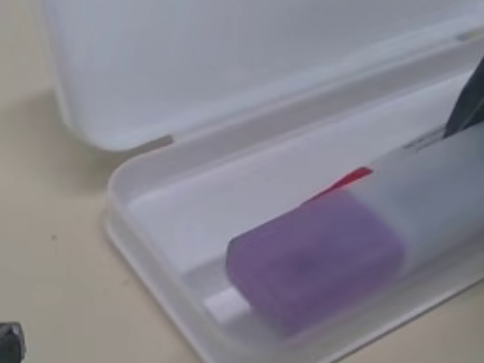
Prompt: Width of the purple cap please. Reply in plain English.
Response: The breadth of the purple cap is about 3cm.

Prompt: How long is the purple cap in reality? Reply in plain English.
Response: Measured end to end, the purple cap is approximately 4cm.

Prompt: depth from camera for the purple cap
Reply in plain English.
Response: In this image, the depth of the purple cap is roughly 19cm.

